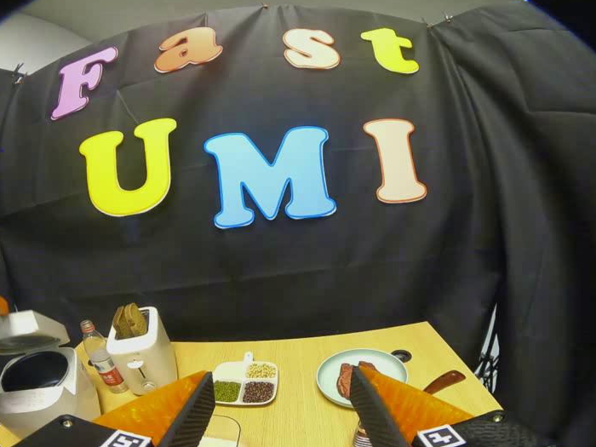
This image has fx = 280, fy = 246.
Q1. Is the small bottle at 100,361 less than 0.3 m from the camera?
A1. nope

Q2. farther from camera: the spot at 172,432 than the white toaster at 140,348?
A2. nope

Q3. What's the distance to the spot at 365,130 from the camera position in metres?
A3. approx. 0.778 m

Q4. Can you tell how much farther the camera is from the spot at 269,62 than from the spot at 340,399 in metres?
A4. approx. 0.291 m

Q5. Between the spot at 315,425 and the spot at 230,307, what's closest to the camera?
A5. the spot at 315,425

Q6. How far does the camera sit from the spot at 379,143 in metres?
A6. approx. 0.782 m

Q7. I want to know how far the white toaster at 140,348 is from the small bottle at 100,361. Report lengths in metres.
A7. approx. 0.129 m

